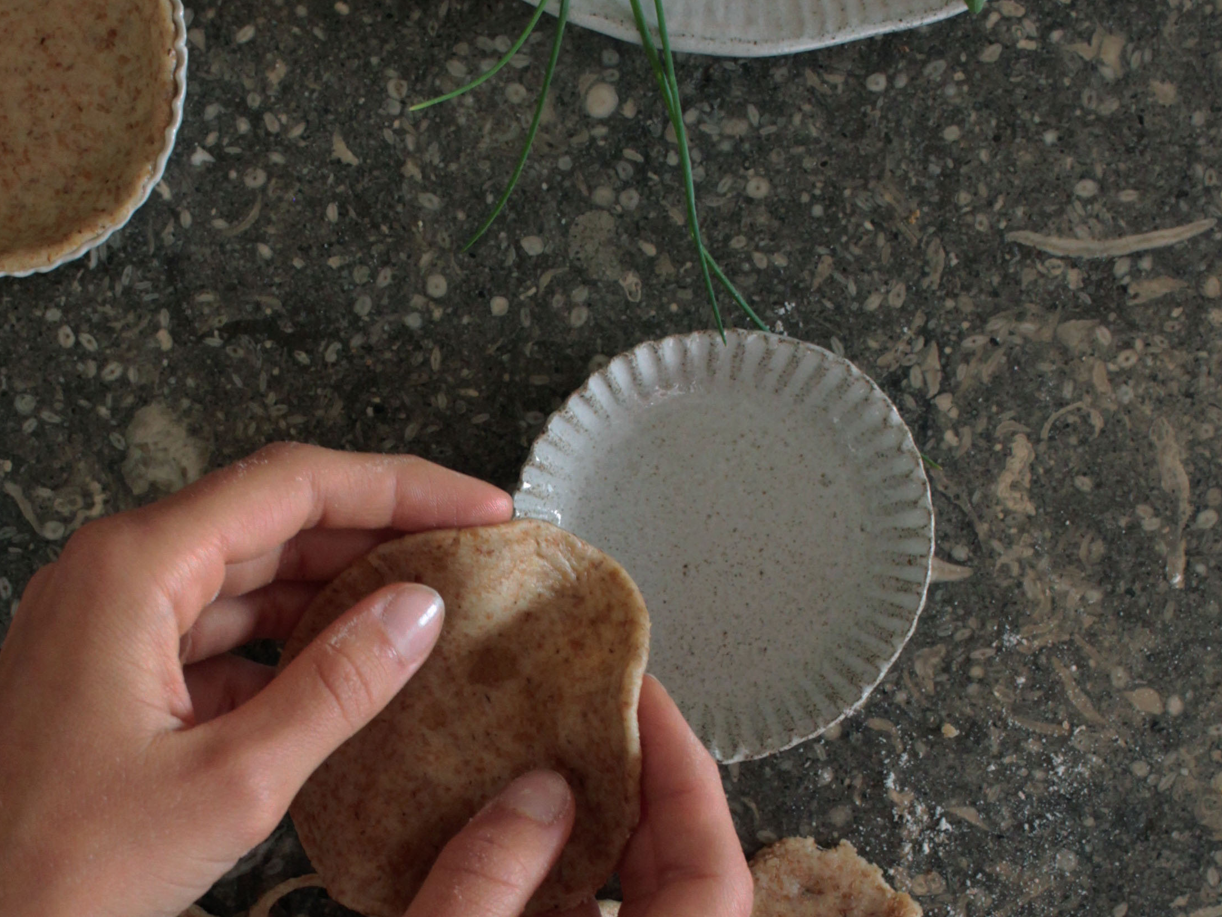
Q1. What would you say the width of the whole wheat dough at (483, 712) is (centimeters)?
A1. 9.5

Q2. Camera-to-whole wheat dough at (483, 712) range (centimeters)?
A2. 43.5

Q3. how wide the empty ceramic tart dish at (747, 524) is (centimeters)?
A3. 10.1

